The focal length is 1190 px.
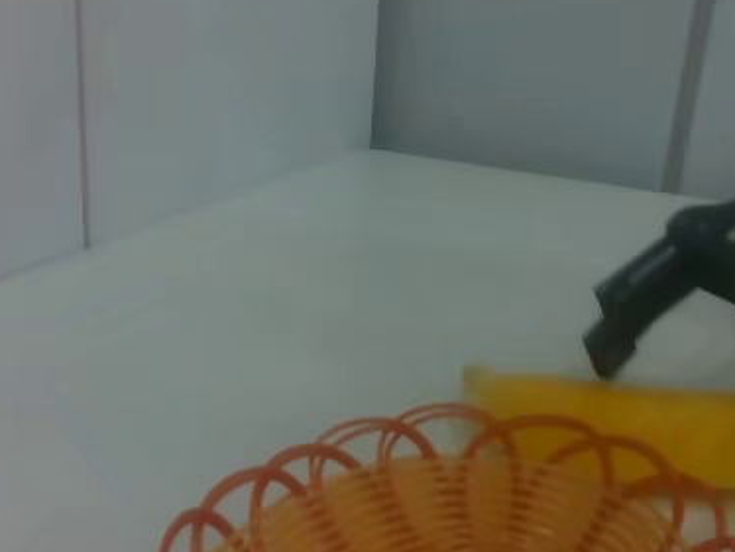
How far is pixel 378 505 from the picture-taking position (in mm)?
358

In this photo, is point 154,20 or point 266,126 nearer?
point 154,20

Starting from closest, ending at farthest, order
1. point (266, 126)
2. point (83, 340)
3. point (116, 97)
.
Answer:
point (83, 340) → point (116, 97) → point (266, 126)

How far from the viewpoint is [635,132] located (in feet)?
2.964

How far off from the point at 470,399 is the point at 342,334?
10.9 cm

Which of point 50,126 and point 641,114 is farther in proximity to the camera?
point 641,114

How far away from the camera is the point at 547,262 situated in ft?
2.317

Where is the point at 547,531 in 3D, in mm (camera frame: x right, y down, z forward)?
(55, 79, 368)

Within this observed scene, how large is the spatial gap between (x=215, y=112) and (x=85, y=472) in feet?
1.222

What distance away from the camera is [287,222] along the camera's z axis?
0.759 m

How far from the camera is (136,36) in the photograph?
675mm

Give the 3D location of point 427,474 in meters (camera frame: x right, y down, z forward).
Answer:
(0.019, 0.062, 0.369)

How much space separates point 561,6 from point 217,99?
0.283 m

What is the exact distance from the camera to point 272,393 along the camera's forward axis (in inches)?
20.05

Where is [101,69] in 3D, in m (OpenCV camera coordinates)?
(-0.145, -0.112, 0.653)

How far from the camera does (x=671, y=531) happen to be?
353mm

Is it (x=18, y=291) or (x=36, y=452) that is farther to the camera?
(x=18, y=291)

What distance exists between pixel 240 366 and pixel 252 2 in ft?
1.056

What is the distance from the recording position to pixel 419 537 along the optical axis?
0.361 metres

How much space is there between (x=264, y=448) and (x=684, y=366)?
0.214 m

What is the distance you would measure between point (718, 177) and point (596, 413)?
485 millimetres

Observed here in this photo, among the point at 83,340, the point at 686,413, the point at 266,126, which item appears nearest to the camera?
the point at 686,413

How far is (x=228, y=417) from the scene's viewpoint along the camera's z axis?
1.593ft
